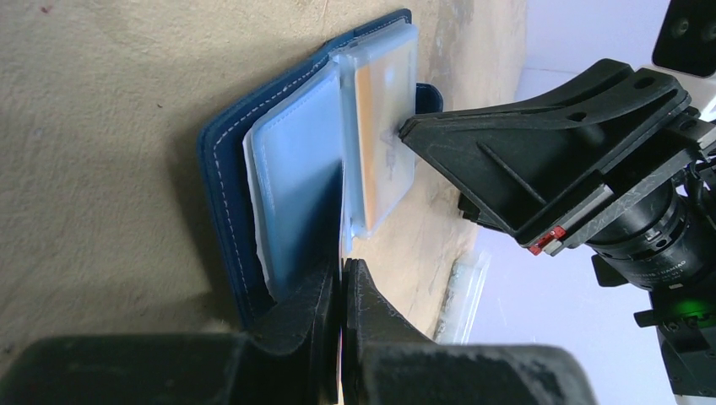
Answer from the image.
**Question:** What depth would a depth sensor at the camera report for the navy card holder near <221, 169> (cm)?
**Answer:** 8.7 cm

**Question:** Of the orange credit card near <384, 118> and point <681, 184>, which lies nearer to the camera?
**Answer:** the orange credit card near <384, 118>

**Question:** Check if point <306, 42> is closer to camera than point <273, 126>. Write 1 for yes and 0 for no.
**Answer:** 0

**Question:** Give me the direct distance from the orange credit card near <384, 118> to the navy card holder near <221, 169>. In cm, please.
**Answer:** 9.9 cm

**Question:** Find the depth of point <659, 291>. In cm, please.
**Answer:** 23.4 cm

